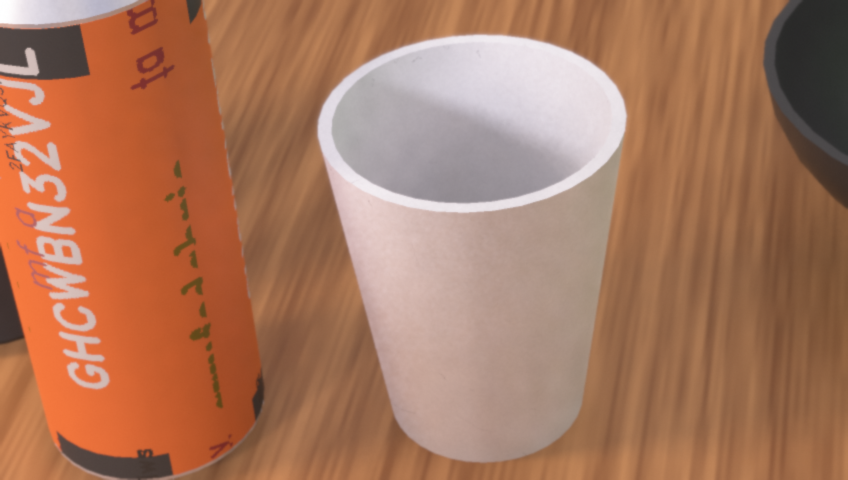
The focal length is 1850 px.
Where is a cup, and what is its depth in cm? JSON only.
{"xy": [484, 270], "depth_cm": 39.1}
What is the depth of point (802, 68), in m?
0.51
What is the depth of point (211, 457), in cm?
43.7
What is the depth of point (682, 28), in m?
0.58
